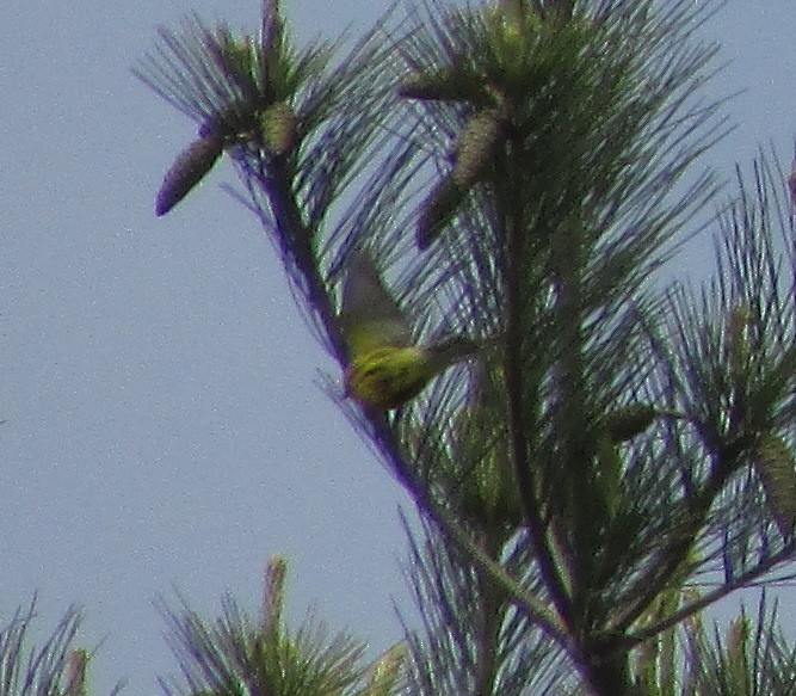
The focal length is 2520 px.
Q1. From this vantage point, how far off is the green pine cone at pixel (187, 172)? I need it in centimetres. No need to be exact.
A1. 193 cm.

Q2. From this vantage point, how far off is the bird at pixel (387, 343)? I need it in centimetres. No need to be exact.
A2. 194 cm.

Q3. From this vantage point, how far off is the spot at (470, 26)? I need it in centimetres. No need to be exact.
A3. 190 cm.

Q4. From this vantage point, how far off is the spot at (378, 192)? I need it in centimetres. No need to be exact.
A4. 201 cm.

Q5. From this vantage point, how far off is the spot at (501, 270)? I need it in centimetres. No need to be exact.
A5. 193 cm.

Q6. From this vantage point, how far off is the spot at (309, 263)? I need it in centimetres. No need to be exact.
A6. 201 cm.

